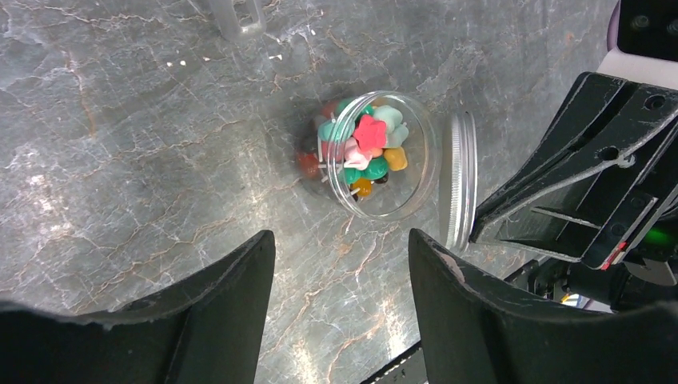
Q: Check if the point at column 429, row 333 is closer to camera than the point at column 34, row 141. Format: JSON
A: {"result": true}
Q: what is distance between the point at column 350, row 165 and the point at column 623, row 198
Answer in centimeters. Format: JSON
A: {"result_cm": 15.6}
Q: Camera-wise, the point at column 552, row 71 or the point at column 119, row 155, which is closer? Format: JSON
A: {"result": "point at column 119, row 155"}
